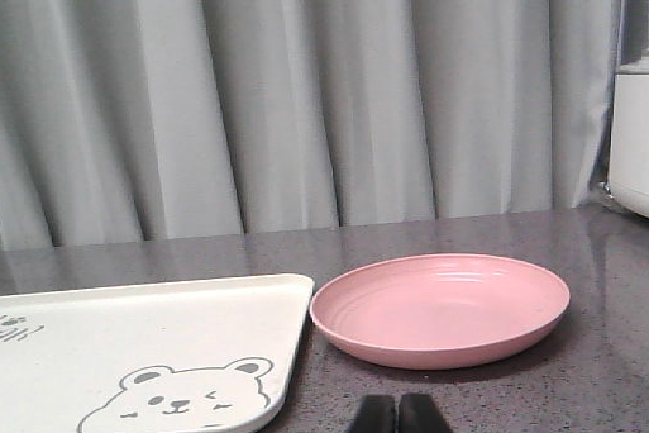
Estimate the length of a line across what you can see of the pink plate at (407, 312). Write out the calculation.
Real span ≈ 18.6 cm
Opposite edges: (311, 316), (566, 307)
Span in the image = √((566 − 311)² + (316 − 307)²) = 255 px
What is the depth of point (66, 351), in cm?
49.6
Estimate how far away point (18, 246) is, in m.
0.840
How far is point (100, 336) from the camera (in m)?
0.520
